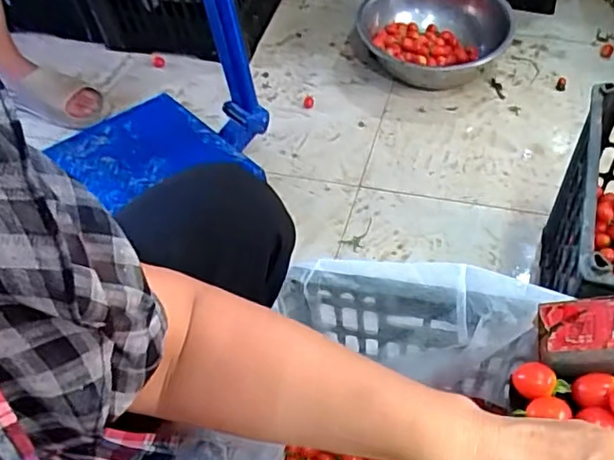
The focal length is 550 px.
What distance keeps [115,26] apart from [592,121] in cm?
96.7

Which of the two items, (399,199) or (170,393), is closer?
(170,393)

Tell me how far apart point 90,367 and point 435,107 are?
0.973 metres

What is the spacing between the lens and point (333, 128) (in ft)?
3.624

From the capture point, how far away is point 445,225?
0.919 meters

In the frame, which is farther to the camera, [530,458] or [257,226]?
[257,226]

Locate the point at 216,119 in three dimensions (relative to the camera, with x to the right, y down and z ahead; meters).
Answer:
(-0.157, -0.204, 1.138)

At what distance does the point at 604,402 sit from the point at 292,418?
0.196 metres

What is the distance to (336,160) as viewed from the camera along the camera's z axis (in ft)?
3.390

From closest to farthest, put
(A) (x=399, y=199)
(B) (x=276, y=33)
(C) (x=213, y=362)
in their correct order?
(C) (x=213, y=362) < (A) (x=399, y=199) < (B) (x=276, y=33)

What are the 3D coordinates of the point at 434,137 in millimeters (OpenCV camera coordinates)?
(248, -174, 1046)

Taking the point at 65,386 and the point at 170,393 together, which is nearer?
the point at 65,386

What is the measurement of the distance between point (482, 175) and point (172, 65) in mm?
676

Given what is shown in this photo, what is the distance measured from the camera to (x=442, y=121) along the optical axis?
106.2 centimetres

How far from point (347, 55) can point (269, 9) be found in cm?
25.5

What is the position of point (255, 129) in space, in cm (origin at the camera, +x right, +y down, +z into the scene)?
(-7.7, -16.7, 101.1)

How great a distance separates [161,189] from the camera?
460mm

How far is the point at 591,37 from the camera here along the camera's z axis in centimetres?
120.5

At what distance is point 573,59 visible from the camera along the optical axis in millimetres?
1187

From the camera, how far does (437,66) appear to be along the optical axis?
108.0cm

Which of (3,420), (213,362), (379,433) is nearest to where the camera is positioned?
(3,420)

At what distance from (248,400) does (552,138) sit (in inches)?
35.90

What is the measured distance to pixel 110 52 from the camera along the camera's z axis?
4.155 ft
